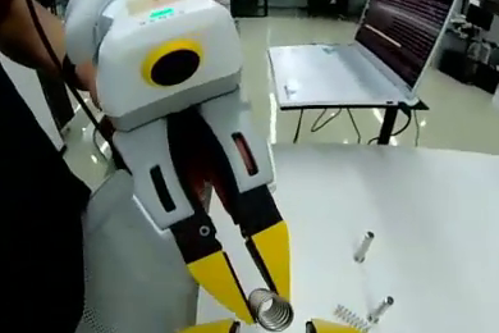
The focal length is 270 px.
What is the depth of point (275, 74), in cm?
50.8
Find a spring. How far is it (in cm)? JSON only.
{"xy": [271, 308], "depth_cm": 13.5}
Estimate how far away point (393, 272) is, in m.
0.36
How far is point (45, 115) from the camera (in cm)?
156.3
